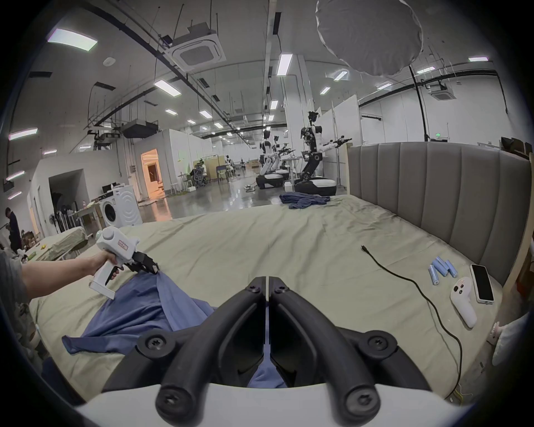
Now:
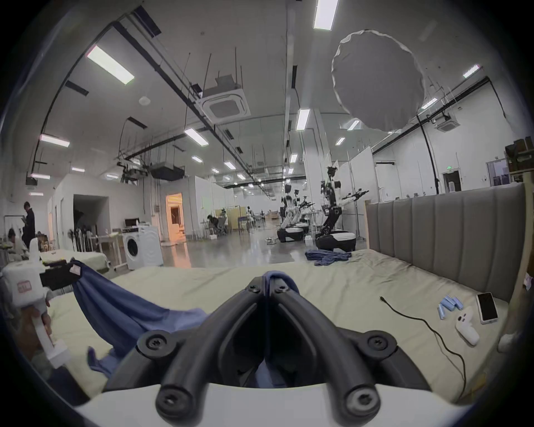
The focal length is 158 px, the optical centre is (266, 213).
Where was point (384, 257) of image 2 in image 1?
[366, 204]
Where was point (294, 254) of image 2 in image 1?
[273, 200]
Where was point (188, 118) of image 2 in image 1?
[157, 70]
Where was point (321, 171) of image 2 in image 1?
[303, 118]
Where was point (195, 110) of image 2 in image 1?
[165, 61]
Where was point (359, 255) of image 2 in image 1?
[338, 200]
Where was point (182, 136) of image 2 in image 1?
[153, 89]
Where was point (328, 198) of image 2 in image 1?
[308, 143]
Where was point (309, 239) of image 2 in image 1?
[289, 185]
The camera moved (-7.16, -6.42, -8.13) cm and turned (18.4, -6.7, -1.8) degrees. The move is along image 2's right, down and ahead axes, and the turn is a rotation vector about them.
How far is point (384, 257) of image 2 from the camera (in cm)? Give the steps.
Match in image 1: (366, 204)
Lens distortion: too large to triangulate
Estimated depth ≈ 78.9 cm
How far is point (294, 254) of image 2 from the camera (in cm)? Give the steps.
Match in image 1: (273, 200)
Lens distortion: small
With the camera's turn undone = (273, 200) rotated by (-18.4, 6.7, 1.8) degrees = (292, 252)
Parallax in x = 292 - 294 = -2 px, too small to triangulate
Estimated depth ≈ 303.6 cm
